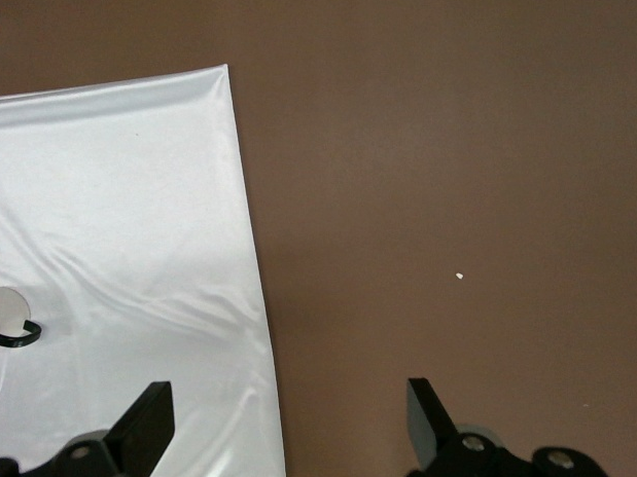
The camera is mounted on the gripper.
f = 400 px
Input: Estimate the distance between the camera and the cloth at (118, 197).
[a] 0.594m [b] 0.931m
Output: [a]
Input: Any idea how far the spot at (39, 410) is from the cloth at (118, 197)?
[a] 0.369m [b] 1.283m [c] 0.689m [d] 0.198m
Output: [a]
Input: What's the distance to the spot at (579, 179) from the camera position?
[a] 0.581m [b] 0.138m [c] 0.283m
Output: [a]
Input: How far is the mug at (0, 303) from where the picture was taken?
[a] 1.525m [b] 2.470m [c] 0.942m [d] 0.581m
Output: [d]
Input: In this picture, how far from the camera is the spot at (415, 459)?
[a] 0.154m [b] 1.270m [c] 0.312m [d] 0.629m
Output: [d]
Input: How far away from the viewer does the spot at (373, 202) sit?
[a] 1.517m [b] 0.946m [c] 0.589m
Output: [c]
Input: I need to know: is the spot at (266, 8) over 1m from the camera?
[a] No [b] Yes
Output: [a]
